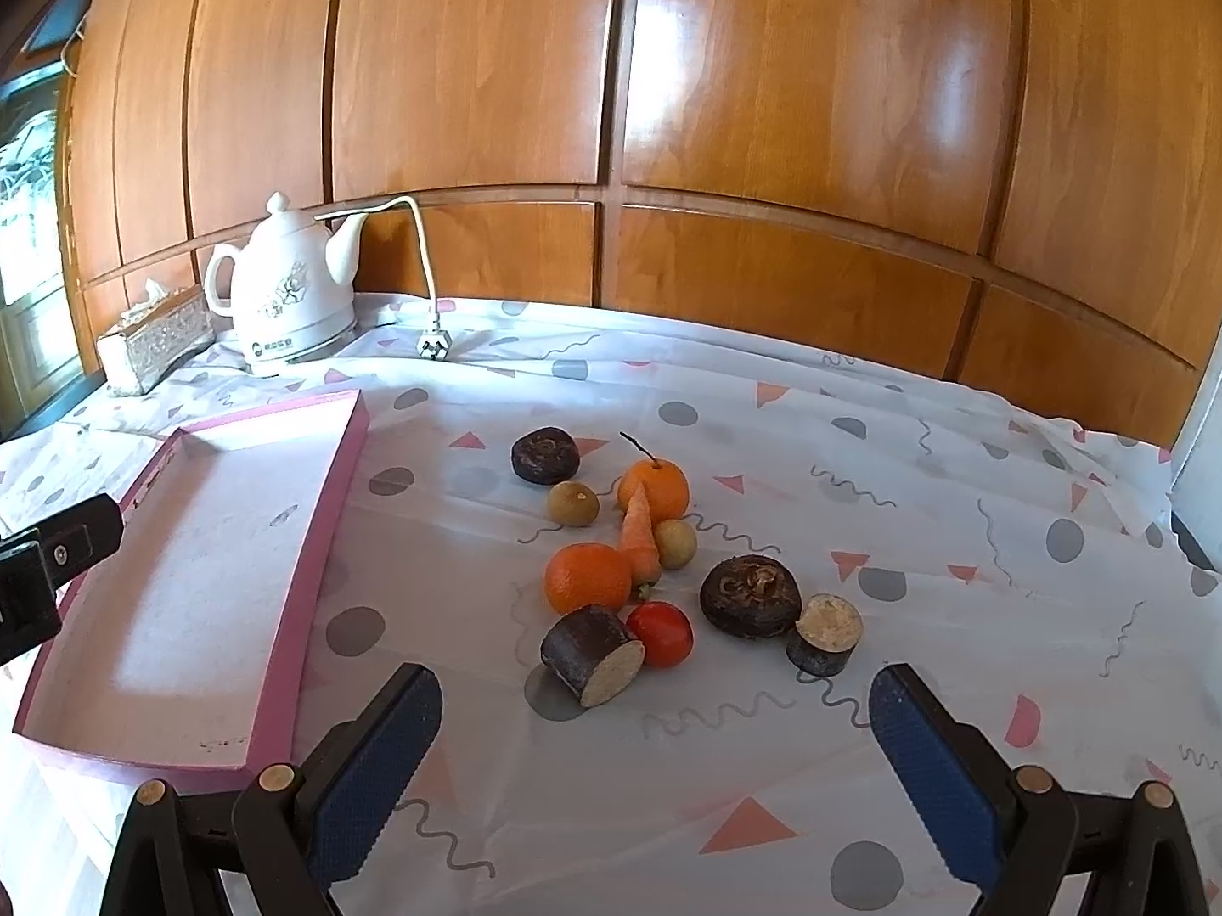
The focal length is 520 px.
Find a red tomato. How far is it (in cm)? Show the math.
Position in the image: (663, 630)
Edges: (647, 601), (677, 663)
Apparent size = sqrt((677 - 647)^2 + (663 - 601)^2) = 69 px
Actual size ≈ 2.9 cm
Depth = focal length * actual size / apparent size = 520 * 2.9 / 69 = 21.9 cm
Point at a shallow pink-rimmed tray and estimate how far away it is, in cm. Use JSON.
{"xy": [215, 519], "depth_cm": 25.2}
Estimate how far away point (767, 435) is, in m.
0.388
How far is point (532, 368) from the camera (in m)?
0.406
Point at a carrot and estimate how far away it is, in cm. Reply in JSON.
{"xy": [634, 542], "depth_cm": 25.3}
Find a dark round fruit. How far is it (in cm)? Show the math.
Position in the image: (545, 458)
Edges: (513, 468), (576, 446)
Apparent size = sqrt((576 - 513)^2 + (468 - 446)^2) = 67 px
Actual size ≈ 4.1 cm
Depth = focal length * actual size / apparent size = 520 * 4.1 / 67 = 31.8 cm
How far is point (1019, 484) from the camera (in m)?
0.351
